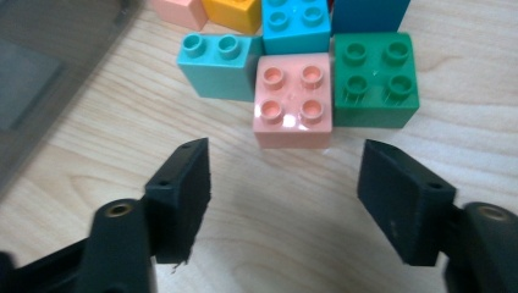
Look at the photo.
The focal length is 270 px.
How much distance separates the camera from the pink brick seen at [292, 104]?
about 11.0 cm
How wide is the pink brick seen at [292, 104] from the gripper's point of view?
about 3.1 cm
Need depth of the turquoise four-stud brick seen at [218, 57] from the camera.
about 11.3 cm
